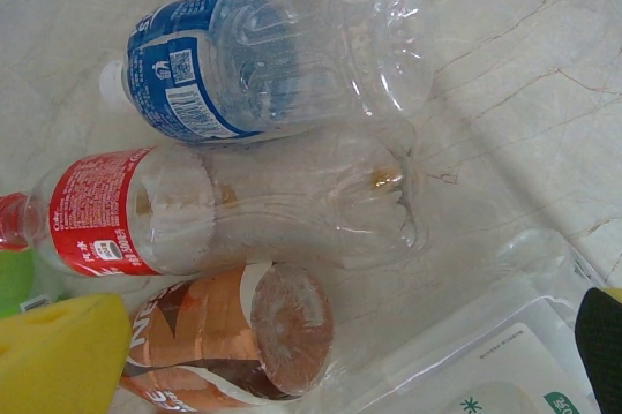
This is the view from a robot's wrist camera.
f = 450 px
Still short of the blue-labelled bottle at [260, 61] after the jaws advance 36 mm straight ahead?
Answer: Yes.
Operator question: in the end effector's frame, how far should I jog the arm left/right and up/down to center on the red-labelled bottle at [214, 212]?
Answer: Left 58 mm, down 40 mm.
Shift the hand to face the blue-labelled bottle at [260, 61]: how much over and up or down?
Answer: Left 32 mm, up 27 mm.
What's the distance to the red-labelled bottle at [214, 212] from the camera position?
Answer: 193 mm.
